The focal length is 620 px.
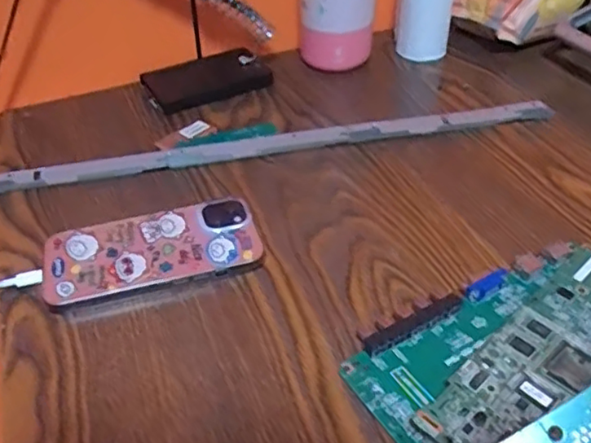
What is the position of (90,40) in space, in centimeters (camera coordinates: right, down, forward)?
(-20.1, -17.7, 59.6)

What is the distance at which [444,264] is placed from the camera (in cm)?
41.6

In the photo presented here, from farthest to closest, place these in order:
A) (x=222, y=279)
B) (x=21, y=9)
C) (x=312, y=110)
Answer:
(x=312, y=110) > (x=21, y=9) > (x=222, y=279)

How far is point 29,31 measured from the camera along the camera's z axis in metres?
0.508

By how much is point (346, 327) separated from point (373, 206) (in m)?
0.116

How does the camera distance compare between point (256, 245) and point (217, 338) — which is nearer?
point (217, 338)

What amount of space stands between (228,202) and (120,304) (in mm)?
109

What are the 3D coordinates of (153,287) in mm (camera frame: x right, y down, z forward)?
(-92, 43, 399)

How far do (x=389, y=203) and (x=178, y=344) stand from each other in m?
0.187

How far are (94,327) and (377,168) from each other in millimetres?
245

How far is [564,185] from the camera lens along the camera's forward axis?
46.9 cm

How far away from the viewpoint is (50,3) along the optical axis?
1.684ft

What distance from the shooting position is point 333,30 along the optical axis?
574 millimetres

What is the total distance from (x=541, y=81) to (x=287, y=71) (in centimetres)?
23.8

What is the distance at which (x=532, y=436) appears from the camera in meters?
0.152

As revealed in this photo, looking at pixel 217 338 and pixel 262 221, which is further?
pixel 262 221

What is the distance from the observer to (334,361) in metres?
0.353

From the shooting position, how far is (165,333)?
376mm

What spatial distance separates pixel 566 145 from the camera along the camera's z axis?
511 millimetres

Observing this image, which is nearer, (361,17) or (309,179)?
(309,179)

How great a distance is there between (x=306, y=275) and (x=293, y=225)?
48mm

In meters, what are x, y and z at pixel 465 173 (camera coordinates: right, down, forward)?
(0.129, -0.037, 0.481)

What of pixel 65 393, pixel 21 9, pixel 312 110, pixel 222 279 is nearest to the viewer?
pixel 65 393
